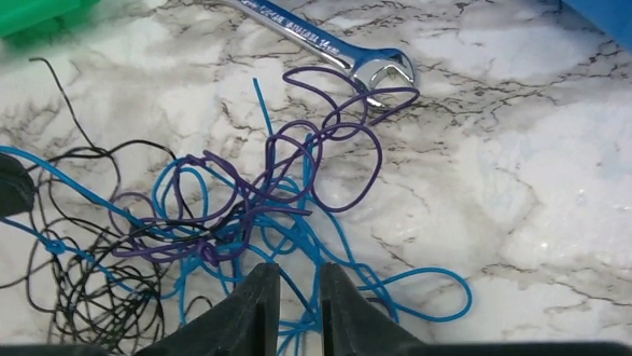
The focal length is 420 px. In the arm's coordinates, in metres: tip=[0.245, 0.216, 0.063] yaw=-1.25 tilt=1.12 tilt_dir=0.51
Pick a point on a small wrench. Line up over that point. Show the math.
Small wrench: at (367, 67)
Spot straight below the gripper: (341, 282)
Error right in the picture ~ 0.018 m
Error up in the picture ~ 0.101 m
Picture right, in the arm's axes = (cos(yaw), sin(yaw)) = (cos(-1.25), sin(-1.25)) = (0.315, -0.949)
Picture up, in the arm's axes = (-sin(yaw), cos(yaw)) = (0.949, 0.315)
Move = error right * picture right + error up * picture up = 0.018 * (0.315, -0.949) + 0.101 * (0.949, 0.315) = (0.102, 0.015) m
New position = tip + move = (0.245, 0.216) + (0.102, 0.015) = (0.347, 0.231) m
Distance to move = sqrt(0.102**2 + 0.015**2) = 0.103 m
Lined up to begin with (within 0.02 m)? 0.103 >= 0.02, so no
